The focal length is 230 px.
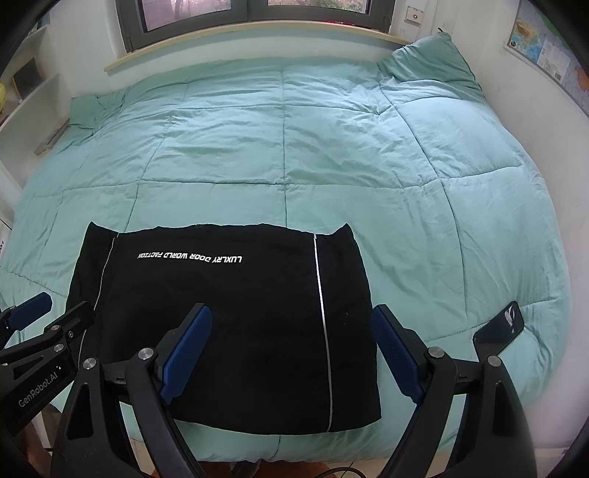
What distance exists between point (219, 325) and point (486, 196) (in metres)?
0.59

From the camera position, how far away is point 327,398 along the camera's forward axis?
9.34 inches

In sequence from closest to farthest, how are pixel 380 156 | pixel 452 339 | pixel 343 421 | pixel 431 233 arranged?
pixel 343 421 < pixel 452 339 < pixel 431 233 < pixel 380 156

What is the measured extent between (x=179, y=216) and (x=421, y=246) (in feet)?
1.67

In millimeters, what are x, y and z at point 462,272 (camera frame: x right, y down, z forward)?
(344, 57, 373)

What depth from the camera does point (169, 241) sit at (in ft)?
1.05

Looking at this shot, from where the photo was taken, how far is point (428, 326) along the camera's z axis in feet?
1.12

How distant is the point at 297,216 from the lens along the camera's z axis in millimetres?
457

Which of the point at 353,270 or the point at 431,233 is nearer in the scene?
the point at 353,270

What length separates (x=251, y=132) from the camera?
0.56m

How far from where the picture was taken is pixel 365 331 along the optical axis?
28.1cm

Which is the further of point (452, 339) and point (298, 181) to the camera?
point (298, 181)

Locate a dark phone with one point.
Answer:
(498, 329)

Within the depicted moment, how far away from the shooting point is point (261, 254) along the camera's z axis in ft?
1.07

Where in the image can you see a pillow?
(426, 59)

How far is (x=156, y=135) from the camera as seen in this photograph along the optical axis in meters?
0.56

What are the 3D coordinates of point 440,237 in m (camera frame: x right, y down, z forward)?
(0.306, -0.015, 0.407)

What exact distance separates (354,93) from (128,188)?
78.3 cm

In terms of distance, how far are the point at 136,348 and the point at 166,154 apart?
0.51 metres
